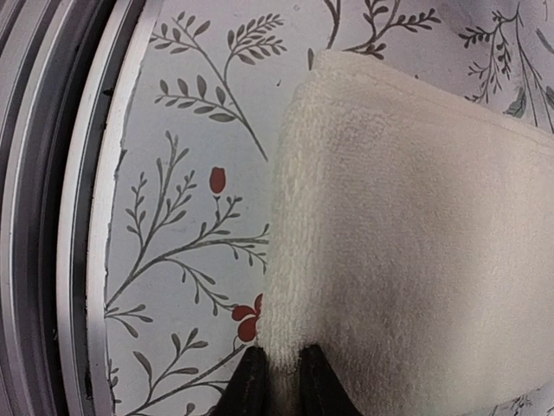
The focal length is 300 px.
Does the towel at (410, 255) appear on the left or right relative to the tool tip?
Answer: Right
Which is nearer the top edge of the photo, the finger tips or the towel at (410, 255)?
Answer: The towel at (410, 255)
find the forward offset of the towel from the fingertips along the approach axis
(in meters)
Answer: 0.02 metres
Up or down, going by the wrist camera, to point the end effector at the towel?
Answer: Up
